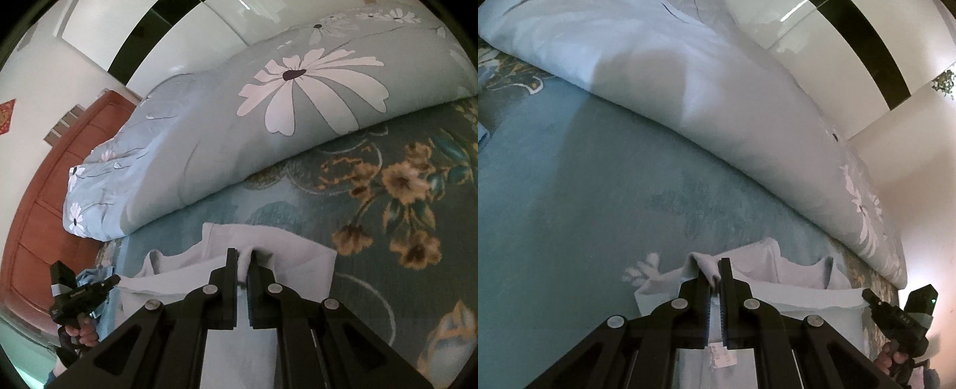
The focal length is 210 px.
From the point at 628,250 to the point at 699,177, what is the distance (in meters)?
0.098

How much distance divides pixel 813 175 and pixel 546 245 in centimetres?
29.6

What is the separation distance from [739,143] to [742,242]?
4.26 inches

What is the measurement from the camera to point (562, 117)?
0.129 metres

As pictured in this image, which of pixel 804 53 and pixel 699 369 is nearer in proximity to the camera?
pixel 699 369

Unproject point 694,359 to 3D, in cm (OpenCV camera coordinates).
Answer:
(-1.5, 11.5, 10.9)

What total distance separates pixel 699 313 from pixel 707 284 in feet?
0.070

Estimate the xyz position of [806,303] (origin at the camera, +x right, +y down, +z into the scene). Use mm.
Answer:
(97, 114, 181)

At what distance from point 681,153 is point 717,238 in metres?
0.088

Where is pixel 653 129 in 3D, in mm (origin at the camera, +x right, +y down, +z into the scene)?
(-62, -64, 187)

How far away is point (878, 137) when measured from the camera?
2.142 meters

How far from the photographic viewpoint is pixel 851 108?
132.4 cm

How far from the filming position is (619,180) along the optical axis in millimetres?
142

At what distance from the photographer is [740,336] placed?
0.204ft

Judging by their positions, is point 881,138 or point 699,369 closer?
point 699,369

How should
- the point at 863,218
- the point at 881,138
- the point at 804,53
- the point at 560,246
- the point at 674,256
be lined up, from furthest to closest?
1. the point at 881,138
2. the point at 804,53
3. the point at 863,218
4. the point at 674,256
5. the point at 560,246

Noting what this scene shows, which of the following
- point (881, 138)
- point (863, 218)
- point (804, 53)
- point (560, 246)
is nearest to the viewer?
point (560, 246)

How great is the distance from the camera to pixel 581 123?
0.458ft

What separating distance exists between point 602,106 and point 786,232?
9.75 inches

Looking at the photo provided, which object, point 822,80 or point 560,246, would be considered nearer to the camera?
point 560,246

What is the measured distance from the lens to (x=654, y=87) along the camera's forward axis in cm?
18.1

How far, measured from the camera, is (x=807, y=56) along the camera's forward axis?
1.107 meters

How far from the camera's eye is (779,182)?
25.1 cm
